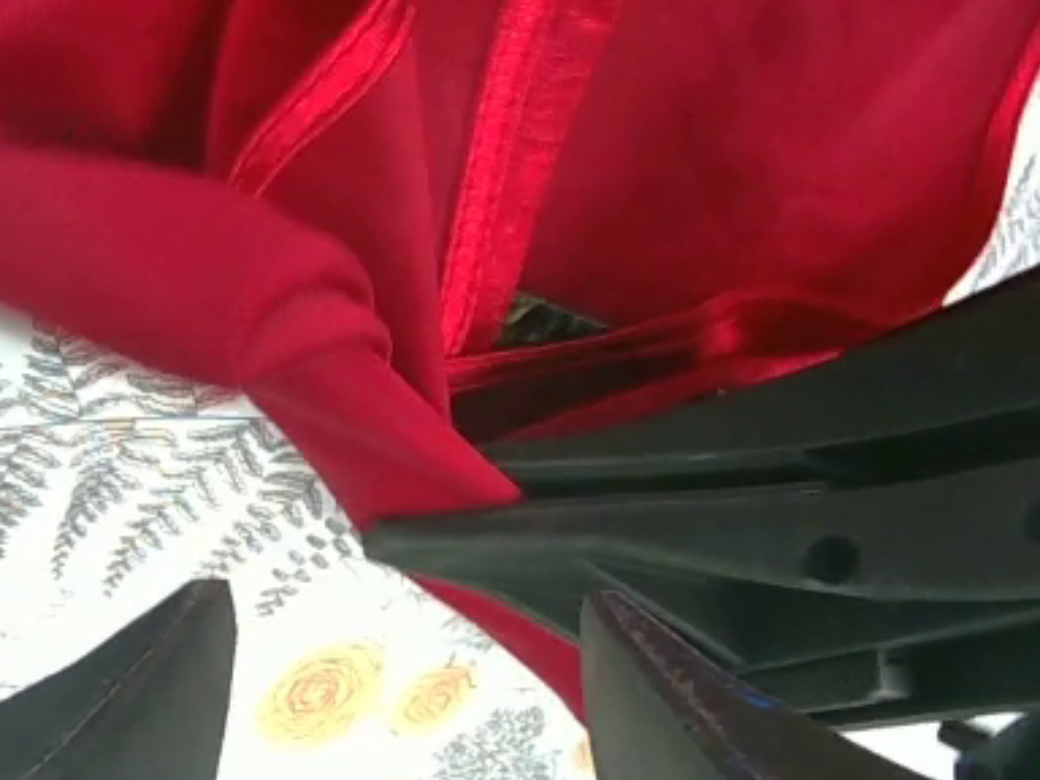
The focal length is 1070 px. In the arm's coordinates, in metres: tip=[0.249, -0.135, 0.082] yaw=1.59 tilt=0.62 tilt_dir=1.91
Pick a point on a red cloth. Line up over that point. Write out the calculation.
Red cloth: at (255, 98)
Spot straight below the gripper: (202, 390)
Error right in the picture ≈ 0.007 m
Error up in the picture ≈ 0.056 m
Picture right, in the arm's axes = (cos(yaw), sin(yaw)) = (cos(1.59), sin(1.59)) = (-0.019, 1.000)
Picture up, in the arm's axes = (-sin(yaw), cos(yaw)) = (-1.000, -0.019)
Move = error right × picture right + error up × picture up = 0.007 × (-0.019, 1.000) + 0.056 × (-1.000, -0.019) = (-0.056, 0.006) m
Target = tip + move = (0.249, -0.135) + (-0.056, 0.006) = (0.193, -0.129) m
Length of the move = √((-0.056)² + 0.006²) = 0.056 m
Lined up to begin with (within 0.02 m)? 0.056 ≥ 0.02, so no
